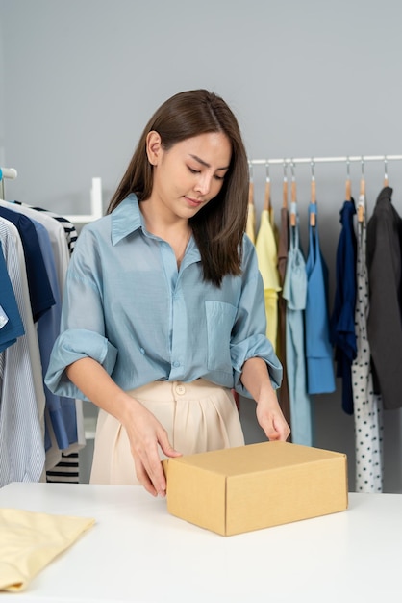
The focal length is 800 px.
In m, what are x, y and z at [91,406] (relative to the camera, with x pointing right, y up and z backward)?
(-0.45, -0.43, -3.27)

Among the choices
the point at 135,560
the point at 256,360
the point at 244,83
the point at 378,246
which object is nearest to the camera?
the point at 135,560

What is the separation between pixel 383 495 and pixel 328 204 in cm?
201

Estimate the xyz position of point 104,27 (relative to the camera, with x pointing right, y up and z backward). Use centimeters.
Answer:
(-41, 115, -334)

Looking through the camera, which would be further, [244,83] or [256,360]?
[244,83]

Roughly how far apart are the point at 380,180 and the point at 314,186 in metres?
0.34

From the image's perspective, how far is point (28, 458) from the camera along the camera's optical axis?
6.89 feet

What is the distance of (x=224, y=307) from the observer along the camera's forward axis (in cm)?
164

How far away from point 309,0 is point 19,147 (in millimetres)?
1350

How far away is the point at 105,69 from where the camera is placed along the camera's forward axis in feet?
11.0

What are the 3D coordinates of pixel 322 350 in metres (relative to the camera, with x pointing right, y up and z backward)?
(0.44, -0.17, -2.85)

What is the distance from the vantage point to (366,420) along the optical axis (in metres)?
2.85

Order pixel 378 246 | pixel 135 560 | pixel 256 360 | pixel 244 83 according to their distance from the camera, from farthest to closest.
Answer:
pixel 244 83
pixel 378 246
pixel 256 360
pixel 135 560

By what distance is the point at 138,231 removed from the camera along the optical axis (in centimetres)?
159

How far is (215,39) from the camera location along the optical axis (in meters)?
3.27

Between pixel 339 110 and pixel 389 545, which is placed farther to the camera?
pixel 339 110

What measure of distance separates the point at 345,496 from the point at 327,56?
2377 millimetres

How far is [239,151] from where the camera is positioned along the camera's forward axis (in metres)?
1.59

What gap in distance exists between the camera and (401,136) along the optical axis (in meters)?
3.17

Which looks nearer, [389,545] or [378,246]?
[389,545]

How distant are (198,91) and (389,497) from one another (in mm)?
837

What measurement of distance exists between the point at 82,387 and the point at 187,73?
85.3 inches

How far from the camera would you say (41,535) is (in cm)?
109
